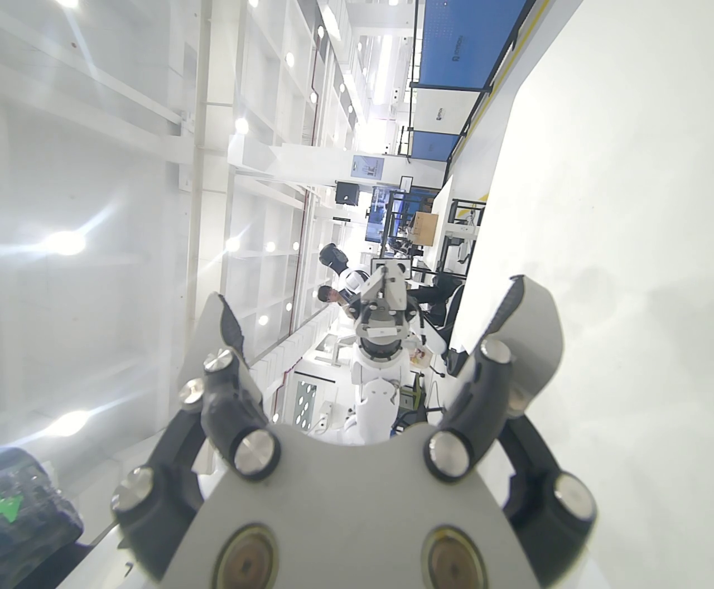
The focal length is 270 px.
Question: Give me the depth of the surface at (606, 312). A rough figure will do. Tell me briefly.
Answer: The estimated depth of the surface at (606, 312) from the camera is 22 centimeters.

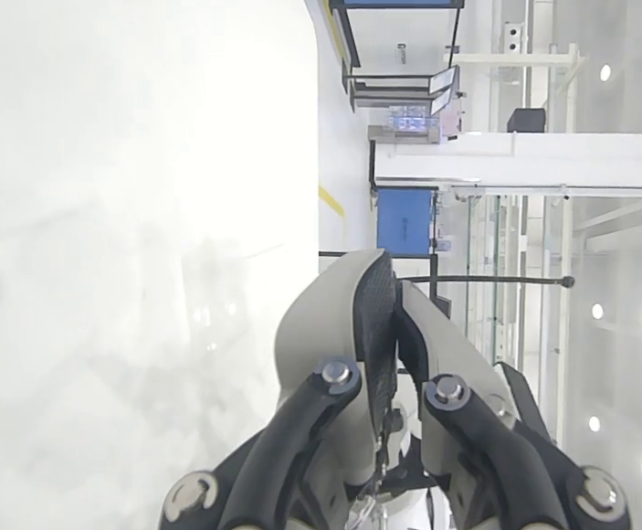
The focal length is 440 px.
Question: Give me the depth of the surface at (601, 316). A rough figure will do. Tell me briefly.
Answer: The estimated depth of the surface at (601, 316) from the camera is 453 centimeters.

